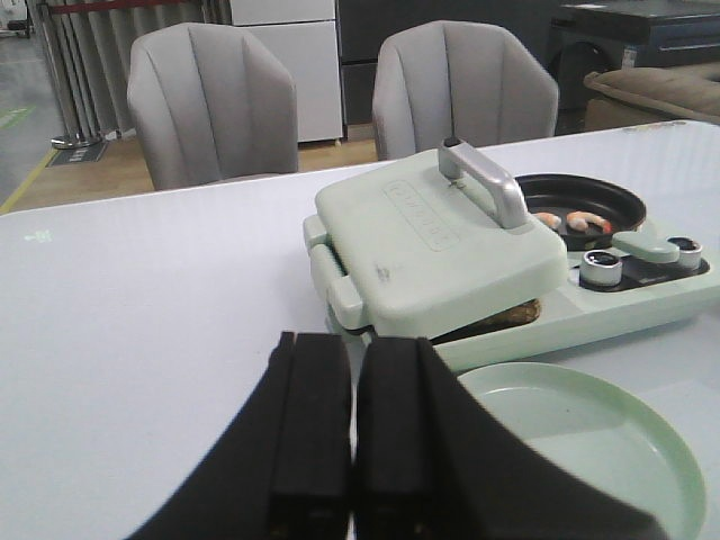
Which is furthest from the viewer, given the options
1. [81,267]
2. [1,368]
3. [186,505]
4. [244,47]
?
[244,47]

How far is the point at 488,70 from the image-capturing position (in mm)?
1442

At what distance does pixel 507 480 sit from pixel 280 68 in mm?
1734

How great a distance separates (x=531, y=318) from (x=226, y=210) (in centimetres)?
51.9

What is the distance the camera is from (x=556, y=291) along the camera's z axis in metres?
0.484

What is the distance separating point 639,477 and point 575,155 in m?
0.681

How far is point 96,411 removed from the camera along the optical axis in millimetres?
469

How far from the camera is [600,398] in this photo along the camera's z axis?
0.433 m

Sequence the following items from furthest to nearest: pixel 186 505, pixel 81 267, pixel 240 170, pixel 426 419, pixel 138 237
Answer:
1. pixel 240 170
2. pixel 138 237
3. pixel 81 267
4. pixel 426 419
5. pixel 186 505

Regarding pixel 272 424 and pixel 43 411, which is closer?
pixel 272 424

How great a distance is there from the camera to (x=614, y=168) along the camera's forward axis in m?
0.893

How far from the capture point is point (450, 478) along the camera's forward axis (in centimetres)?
7.3

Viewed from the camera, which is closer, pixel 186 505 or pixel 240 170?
pixel 186 505

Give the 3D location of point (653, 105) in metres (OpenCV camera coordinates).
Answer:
(0.879, -0.420, 1.674)

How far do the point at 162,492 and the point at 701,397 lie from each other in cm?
42.0

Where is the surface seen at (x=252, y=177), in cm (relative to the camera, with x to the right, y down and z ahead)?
(-35.3, -22.1, 180.2)

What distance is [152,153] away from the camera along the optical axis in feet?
5.202

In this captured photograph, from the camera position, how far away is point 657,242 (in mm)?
475

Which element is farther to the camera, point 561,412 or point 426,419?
point 561,412

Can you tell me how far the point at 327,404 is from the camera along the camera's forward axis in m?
0.091

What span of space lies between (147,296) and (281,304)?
0.157 metres

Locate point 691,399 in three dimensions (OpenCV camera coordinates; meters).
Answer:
(0.264, 0.124, 0.444)

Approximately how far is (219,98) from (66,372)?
4.390 feet
